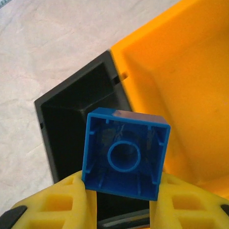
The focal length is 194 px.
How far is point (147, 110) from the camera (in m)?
0.17
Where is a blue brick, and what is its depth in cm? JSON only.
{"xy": [125, 153], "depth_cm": 9.1}
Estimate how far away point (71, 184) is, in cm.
7.8
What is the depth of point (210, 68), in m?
0.21
